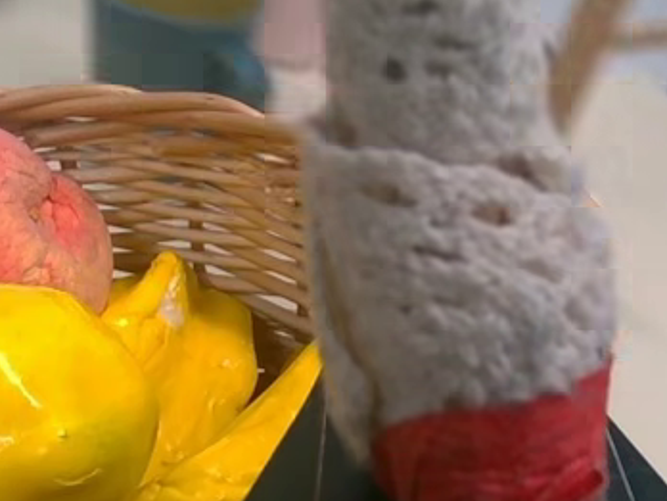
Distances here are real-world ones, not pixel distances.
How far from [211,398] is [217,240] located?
0.056 m

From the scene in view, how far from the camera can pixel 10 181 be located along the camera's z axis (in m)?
0.201

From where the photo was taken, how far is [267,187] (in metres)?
0.243

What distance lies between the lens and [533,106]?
0.062 m

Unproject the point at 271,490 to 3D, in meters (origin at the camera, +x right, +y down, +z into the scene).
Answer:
(-0.006, 0.022, 0.068)

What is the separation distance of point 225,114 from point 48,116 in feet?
0.171

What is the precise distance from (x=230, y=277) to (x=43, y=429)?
4.31 inches

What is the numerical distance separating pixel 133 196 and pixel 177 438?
0.272ft

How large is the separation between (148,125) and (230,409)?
9.2 centimetres

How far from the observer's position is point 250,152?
241 millimetres

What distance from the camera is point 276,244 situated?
244 mm

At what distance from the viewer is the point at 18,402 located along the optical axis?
145 millimetres

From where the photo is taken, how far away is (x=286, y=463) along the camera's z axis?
0.070 metres

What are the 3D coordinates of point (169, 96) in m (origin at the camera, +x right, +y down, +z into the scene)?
(-0.050, -0.047, 0.238)

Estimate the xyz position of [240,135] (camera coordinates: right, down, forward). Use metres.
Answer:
(-0.028, -0.035, 0.239)

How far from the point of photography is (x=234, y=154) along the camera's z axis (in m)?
0.242

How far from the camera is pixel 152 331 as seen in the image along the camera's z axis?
21.5cm
